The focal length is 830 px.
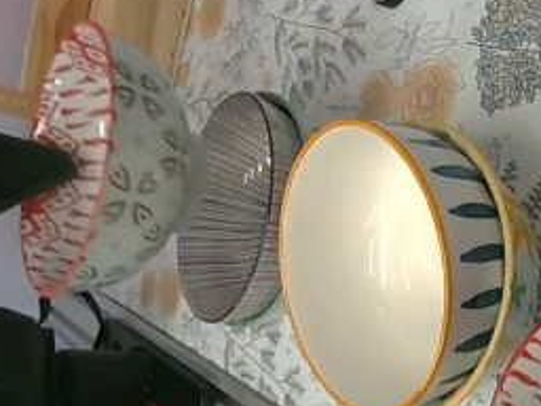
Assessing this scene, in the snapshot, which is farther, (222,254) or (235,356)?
(235,356)

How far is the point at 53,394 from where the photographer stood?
561 mm

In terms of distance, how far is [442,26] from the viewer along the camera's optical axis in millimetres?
400

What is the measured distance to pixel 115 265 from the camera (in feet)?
1.261

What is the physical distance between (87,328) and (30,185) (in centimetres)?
36.8

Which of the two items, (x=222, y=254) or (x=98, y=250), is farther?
(x=222, y=254)

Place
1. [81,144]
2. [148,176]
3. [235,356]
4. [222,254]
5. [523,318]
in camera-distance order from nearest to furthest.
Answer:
[523,318] < [148,176] < [81,144] < [222,254] < [235,356]

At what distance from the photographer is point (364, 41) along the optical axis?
45.5cm

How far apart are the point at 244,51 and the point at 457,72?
0.714 ft

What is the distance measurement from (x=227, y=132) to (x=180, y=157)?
6.8 cm

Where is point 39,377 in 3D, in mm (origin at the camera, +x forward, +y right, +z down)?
(544, -146, 112)

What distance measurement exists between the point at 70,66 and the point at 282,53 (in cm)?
16.2

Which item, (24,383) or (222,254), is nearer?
(222,254)

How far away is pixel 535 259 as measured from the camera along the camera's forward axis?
297 mm

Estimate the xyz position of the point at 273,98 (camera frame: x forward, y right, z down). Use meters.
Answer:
(0.410, 0.003, -0.049)

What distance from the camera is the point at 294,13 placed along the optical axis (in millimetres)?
522

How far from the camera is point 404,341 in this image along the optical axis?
1.101 ft

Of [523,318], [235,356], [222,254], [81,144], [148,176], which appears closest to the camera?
[523,318]

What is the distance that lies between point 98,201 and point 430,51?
0.172 meters

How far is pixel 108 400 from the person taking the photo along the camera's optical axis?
23.04 inches

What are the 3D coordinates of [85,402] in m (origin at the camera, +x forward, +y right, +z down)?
(0.577, -0.125, 0.137)

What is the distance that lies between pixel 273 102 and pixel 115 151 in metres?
0.086

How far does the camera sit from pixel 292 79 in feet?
1.687
